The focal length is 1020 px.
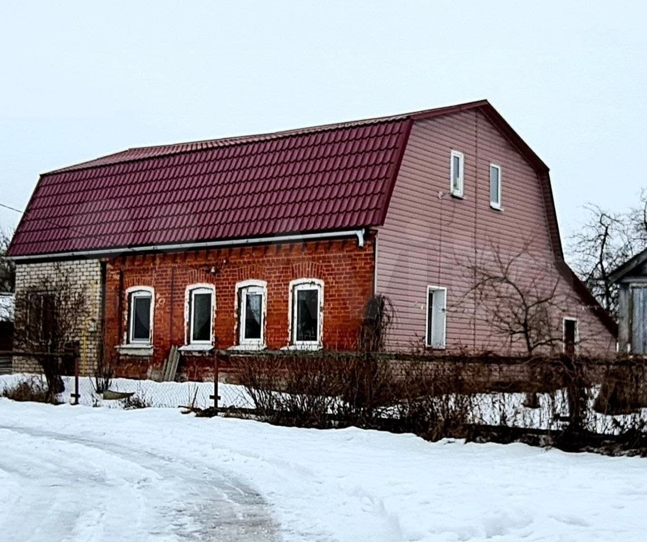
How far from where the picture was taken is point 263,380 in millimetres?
16750

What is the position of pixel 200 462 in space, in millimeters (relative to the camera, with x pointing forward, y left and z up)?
(12461, 1509, -2343)

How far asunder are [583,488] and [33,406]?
42.5ft

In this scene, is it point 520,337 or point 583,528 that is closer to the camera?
point 583,528

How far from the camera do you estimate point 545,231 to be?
28.9 meters

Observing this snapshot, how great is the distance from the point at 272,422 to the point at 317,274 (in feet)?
23.8

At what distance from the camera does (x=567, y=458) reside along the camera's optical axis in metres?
12.5

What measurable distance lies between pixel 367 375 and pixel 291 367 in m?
1.42

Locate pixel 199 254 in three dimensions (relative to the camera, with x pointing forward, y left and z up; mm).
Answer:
(25422, 3093, 417)

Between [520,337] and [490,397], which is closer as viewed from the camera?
[490,397]

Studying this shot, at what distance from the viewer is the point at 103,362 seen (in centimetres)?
2555

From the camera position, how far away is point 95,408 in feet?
63.1

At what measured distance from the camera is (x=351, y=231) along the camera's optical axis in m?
22.2

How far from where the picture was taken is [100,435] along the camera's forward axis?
1550 centimetres

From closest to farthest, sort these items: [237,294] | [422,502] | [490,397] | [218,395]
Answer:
1. [422,502]
2. [490,397]
3. [218,395]
4. [237,294]

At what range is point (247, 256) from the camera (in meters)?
24.5

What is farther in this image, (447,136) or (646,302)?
(447,136)

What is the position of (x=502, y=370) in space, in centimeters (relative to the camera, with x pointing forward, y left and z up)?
(1354, -238, -133)

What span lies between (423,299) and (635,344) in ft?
20.0

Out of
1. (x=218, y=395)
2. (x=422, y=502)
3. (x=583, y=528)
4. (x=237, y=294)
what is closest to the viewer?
(x=583, y=528)

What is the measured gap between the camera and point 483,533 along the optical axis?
7824 millimetres

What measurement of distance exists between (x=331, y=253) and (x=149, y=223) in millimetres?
5743

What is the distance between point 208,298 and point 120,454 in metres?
12.6
